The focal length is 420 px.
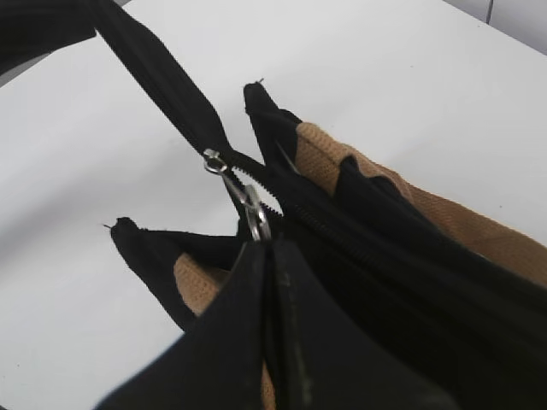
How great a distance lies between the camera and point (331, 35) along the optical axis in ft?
1.48

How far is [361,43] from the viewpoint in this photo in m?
0.43

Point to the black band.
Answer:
(163, 77)

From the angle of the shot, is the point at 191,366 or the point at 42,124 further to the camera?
the point at 42,124

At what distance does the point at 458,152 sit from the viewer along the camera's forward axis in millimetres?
351

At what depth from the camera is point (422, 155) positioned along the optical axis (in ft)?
1.18

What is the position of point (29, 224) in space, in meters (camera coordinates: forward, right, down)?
(0.431, -0.251, 0.035)

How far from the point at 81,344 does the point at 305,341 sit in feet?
1.12

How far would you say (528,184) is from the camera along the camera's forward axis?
1.064ft

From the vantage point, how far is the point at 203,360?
0.07m

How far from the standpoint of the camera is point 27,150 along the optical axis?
0.49 m

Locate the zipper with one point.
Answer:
(249, 171)

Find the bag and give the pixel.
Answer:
(410, 283)

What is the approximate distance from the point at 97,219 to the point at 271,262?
35.0cm

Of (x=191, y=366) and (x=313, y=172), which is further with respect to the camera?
(x=313, y=172)

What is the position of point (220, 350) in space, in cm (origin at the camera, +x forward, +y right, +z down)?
(6.9, -0.9, 2.7)

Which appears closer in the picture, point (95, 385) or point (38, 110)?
point (95, 385)

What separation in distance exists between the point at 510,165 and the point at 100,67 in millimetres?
461

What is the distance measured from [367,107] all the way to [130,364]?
0.30 meters

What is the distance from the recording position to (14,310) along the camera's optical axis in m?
0.39
